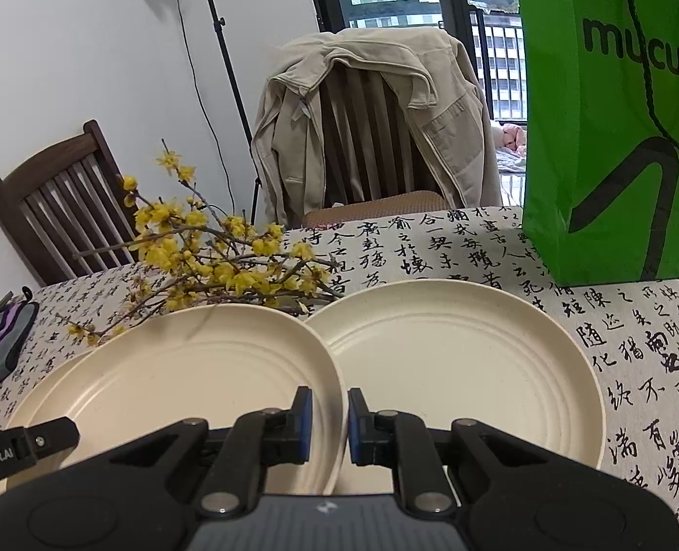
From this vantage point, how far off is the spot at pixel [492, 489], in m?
The camera is 0.053 m from the spot at pixel [492, 489].
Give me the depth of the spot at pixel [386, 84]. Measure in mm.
Roughly 885 mm from the viewpoint.
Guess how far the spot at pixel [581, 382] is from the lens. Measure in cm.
Close to 17.2 cm.
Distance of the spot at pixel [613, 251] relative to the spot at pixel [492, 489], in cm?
Close to 28.8 cm.
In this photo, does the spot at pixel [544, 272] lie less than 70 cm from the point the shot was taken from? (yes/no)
yes
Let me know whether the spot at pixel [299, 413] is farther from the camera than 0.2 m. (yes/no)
no
